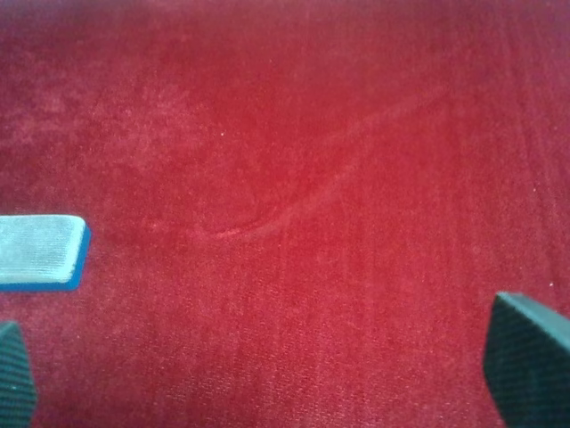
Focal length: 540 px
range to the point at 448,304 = 38 cm
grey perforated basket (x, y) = no grey perforated basket in view
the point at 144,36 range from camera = 56 cm
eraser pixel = 40,252
